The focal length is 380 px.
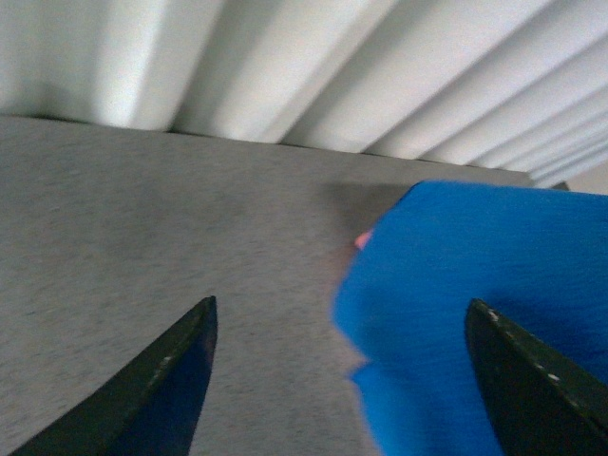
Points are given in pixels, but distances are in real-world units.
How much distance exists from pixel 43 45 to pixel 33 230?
16.0 cm

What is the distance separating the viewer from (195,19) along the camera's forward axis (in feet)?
1.00

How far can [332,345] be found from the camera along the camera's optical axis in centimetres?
44.3

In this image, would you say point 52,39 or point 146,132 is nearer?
point 52,39

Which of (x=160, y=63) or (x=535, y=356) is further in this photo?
(x=160, y=63)

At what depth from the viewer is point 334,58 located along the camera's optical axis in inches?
15.80

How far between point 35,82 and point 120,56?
0.10 metres

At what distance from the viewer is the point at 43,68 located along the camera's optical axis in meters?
0.34

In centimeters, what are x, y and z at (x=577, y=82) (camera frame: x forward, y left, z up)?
(57.0, -41.5, 23.0)

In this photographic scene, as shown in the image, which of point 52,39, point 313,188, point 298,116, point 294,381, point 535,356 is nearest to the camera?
point 535,356

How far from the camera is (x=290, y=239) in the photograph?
0.49 metres

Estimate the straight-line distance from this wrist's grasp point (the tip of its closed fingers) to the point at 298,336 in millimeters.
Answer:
338

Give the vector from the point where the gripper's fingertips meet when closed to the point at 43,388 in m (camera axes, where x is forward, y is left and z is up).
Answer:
(0.185, 0.207, -0.096)

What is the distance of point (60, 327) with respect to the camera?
0.31 m

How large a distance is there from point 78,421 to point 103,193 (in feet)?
1.22

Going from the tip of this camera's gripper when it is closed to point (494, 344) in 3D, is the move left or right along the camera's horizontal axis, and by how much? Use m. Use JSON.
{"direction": "right", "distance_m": 0.035}

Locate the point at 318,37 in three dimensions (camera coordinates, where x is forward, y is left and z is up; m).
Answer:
(0.357, -0.014, 0.186)

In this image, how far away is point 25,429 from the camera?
0.888ft

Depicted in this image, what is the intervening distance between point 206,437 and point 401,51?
1.463 feet

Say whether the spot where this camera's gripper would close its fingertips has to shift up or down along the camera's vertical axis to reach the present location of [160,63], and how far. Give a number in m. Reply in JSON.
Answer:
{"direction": "up", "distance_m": 0.173}

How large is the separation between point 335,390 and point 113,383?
38.5 cm

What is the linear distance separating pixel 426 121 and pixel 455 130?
59mm

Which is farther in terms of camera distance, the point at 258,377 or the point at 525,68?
the point at 525,68

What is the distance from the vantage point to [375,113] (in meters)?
0.52

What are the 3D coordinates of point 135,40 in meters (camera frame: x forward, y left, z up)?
(0.312, 0.139, 0.160)

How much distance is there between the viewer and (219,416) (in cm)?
34.4

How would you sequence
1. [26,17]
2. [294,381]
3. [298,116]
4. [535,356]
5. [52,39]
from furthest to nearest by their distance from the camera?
[298,116] > [294,381] > [52,39] > [26,17] > [535,356]
